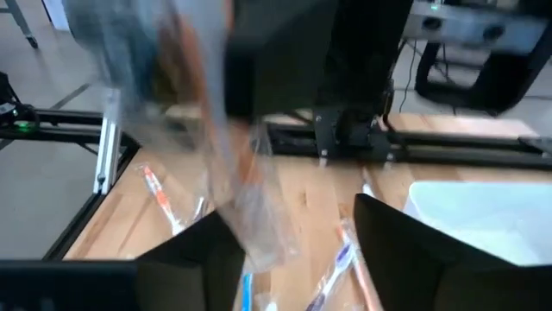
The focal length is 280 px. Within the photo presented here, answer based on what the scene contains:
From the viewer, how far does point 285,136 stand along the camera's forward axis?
0.479 m

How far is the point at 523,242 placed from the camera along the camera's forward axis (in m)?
0.339

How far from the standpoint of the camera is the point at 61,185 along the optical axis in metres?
1.532

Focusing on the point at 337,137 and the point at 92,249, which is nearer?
the point at 92,249

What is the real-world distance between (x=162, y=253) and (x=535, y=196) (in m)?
0.426

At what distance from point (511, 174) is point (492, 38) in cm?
48.2

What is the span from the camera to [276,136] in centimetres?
47.9

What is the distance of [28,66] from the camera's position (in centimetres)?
252.0

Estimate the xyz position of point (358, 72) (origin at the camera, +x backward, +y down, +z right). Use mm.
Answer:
(-94, -28, 28)

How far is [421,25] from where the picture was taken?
0.336ft

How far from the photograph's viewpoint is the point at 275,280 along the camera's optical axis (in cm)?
30.0

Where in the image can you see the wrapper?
[225,185]

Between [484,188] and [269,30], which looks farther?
[484,188]

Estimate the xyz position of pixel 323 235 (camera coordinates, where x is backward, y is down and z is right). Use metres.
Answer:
(-0.348, 0.098, 0.059)

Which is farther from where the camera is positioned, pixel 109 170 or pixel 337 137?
pixel 337 137

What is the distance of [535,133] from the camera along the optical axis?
0.549 meters

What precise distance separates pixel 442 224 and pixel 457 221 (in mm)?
20
